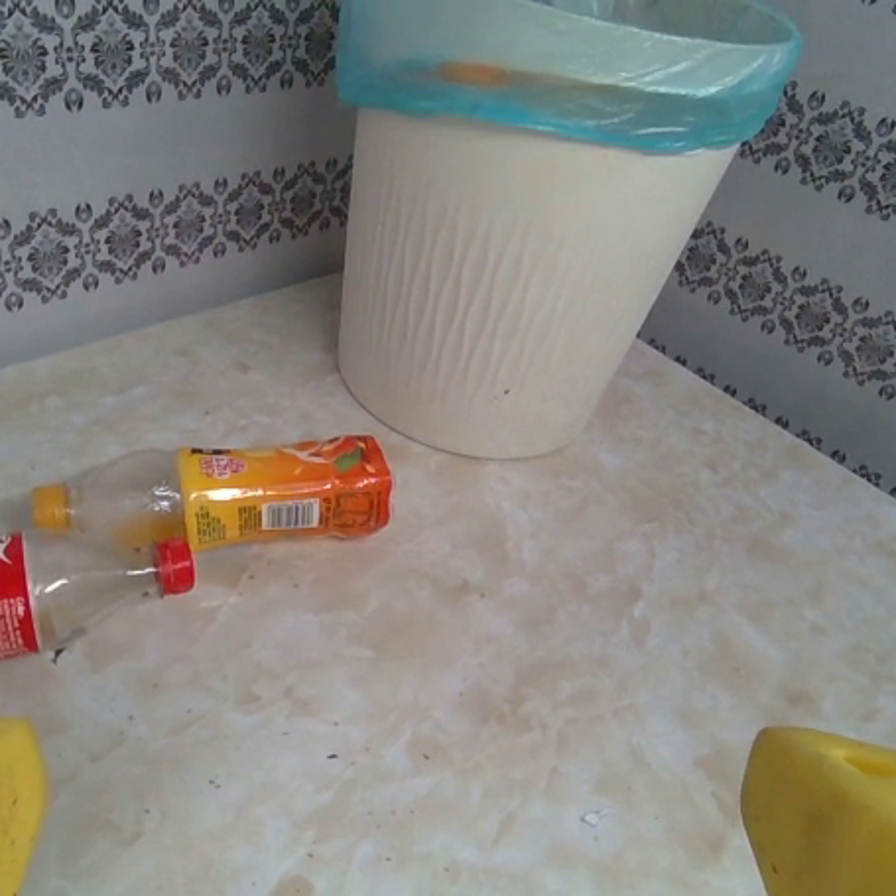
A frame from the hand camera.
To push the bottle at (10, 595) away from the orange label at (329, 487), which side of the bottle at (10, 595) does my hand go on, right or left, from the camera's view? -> Right
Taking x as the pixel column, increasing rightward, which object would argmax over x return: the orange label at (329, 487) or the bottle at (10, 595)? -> The orange label
